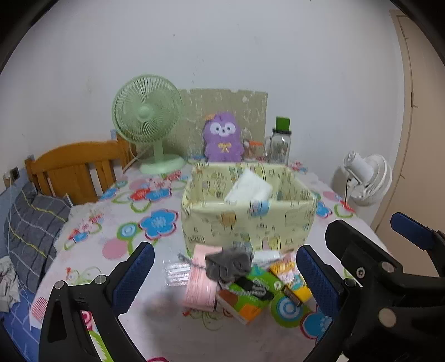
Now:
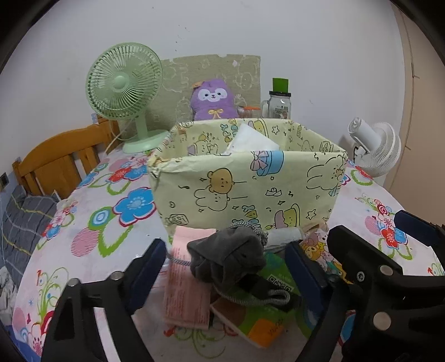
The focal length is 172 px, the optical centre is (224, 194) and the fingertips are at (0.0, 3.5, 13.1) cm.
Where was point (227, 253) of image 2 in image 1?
[230, 261]
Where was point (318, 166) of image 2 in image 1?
[293, 212]
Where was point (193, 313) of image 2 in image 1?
[205, 298]
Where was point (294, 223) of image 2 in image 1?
[276, 246]
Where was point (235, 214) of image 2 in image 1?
[235, 238]
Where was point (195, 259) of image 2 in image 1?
[210, 264]
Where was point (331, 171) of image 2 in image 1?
[304, 215]
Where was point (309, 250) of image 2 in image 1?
[283, 265]
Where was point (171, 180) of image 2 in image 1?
[197, 216]
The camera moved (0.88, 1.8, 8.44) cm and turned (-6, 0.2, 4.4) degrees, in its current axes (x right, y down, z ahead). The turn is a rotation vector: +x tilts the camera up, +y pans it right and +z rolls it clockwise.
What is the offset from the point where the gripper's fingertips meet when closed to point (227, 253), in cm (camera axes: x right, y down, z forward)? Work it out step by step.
In image 1: (230, 261)
Lens distortion: too large to triangulate
Depth ≈ 10.0 cm
Right of the camera ≈ 0.2 cm
Down from the camera ≈ 3.6 cm
From the fingertips = (right, down, depth) - fingertips = (0.2, 3.6, 10.0) - (0.0, 3.5, 13.1) = (0.2, 0.1, -3.1) cm
Is that point where the fingertips would close? maybe
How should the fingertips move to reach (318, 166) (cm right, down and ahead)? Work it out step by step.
In image 1: (293, 212)
Lens distortion: too large to triangulate
Depth ≈ 13.7 cm
Right of the camera ≈ 8.5 cm
Down from the camera ≈ -2.5 cm
From the fingertips = (right, down, depth) - fingertips = (8.5, -2.5, 13.7) - (0.0, 3.5, 13.1) = (8.5, -6.0, 0.6) cm
Is that point where the fingertips would close? no
